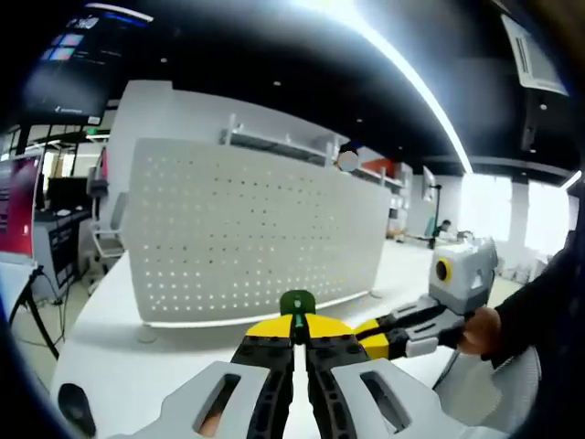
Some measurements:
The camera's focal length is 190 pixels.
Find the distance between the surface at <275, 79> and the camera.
Relative to the camera, the surface at <275, 79> sits at a depth of 208.7 cm.

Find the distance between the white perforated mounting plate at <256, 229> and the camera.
Relative to the camera, the white perforated mounting plate at <256, 229> sits at a depth of 38.3 cm.

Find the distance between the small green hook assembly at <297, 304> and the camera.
Relative to the camera, the small green hook assembly at <297, 304> sits at a depth of 11.9 cm.

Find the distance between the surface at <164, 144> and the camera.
Relative to the camera, the surface at <164, 144> sits at a depth of 26.2 cm.

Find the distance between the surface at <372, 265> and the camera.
Relative to the camera, the surface at <372, 265> sits at a depth of 61.9 cm.

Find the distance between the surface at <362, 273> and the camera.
Relative to the camera, the surface at <362, 273> sits at a depth of 59.5 cm.

